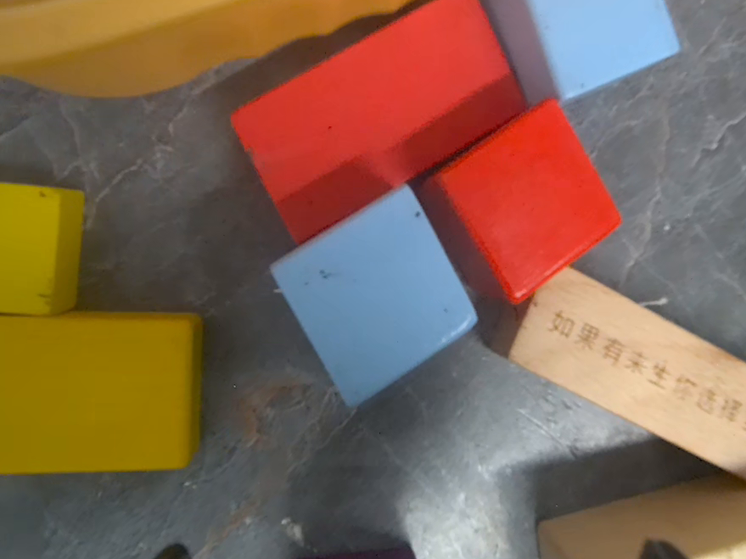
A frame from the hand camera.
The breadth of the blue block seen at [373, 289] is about 3.0 cm.
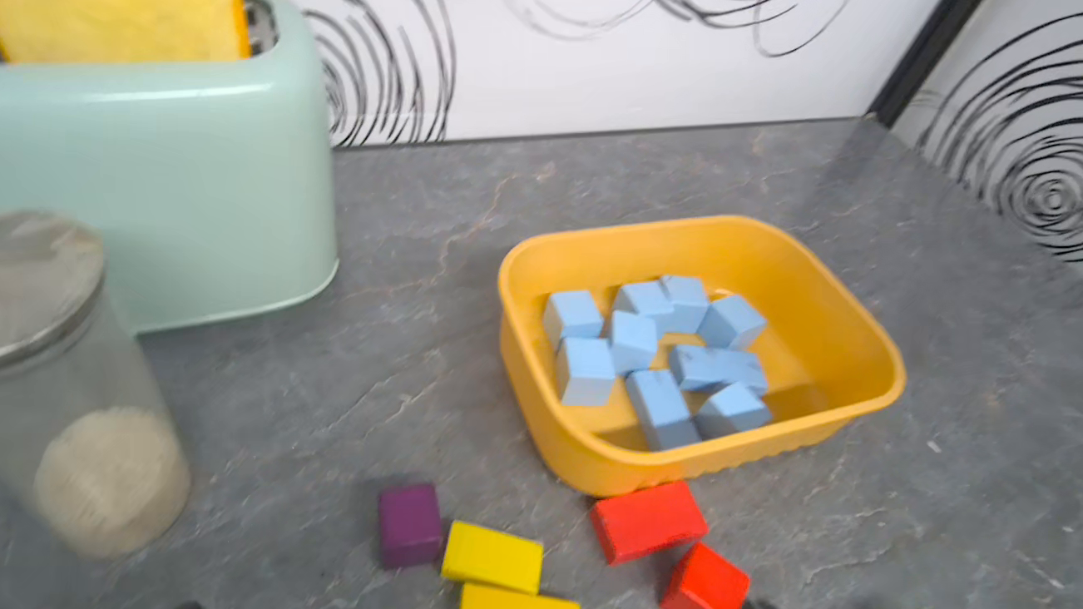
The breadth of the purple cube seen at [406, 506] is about 3.1 cm.
